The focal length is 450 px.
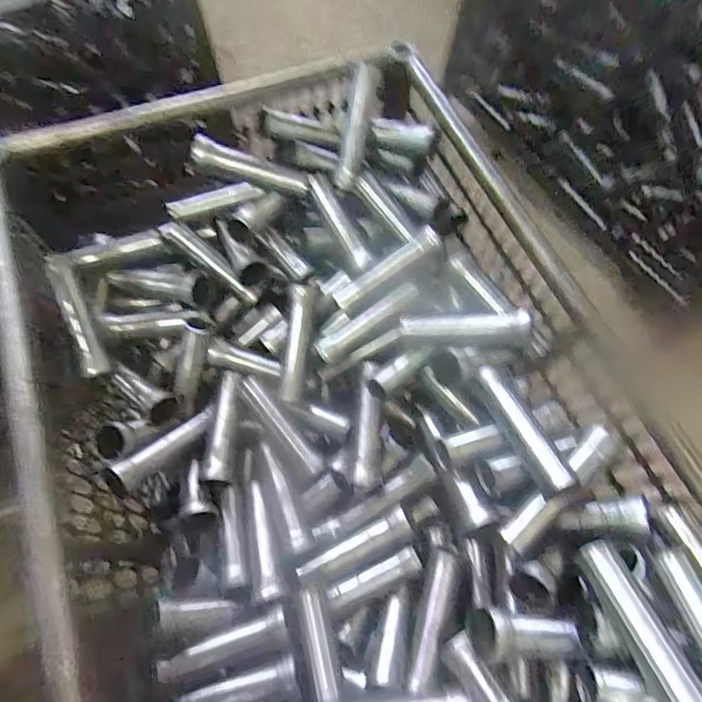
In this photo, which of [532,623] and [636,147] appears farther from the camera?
[636,147]

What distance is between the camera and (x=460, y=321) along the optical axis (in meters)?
0.669

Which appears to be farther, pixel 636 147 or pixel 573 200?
pixel 573 200

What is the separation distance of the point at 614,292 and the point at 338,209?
3.397 ft

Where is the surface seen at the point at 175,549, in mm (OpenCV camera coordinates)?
(-267, 301, 684)

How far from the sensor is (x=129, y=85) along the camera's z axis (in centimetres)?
90.9

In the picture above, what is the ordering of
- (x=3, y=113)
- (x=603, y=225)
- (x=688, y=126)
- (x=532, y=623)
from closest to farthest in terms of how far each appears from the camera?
(x=532, y=623)
(x=3, y=113)
(x=688, y=126)
(x=603, y=225)

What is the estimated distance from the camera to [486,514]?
58.1 cm

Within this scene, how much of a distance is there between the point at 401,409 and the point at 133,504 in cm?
43.5

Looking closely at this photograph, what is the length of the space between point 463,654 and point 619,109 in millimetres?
1177

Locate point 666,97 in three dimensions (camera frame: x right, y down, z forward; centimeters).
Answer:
(68.3, -54.9, 97.6)

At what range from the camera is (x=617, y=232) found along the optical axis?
119.9 cm

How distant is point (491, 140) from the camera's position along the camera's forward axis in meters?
1.409

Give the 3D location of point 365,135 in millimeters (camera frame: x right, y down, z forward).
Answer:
(27, -389, 814)

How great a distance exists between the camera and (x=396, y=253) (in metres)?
0.718

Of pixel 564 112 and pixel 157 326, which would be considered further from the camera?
pixel 564 112

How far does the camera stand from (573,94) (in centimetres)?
112.1

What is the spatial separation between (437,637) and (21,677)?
909 millimetres

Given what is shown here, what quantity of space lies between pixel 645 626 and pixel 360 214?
26.78 inches

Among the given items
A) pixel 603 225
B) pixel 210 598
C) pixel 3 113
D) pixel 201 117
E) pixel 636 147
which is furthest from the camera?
pixel 603 225

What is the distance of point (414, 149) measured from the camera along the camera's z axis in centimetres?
76.3

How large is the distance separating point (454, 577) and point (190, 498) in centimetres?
40.2

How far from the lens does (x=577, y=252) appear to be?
134.2cm
